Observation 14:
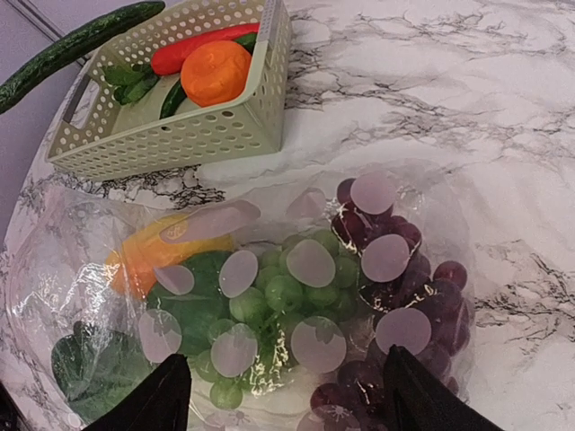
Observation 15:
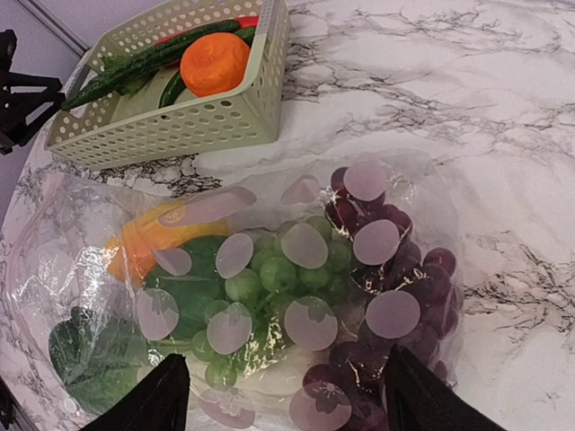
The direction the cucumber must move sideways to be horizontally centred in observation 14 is right.
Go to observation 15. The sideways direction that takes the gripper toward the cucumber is left.
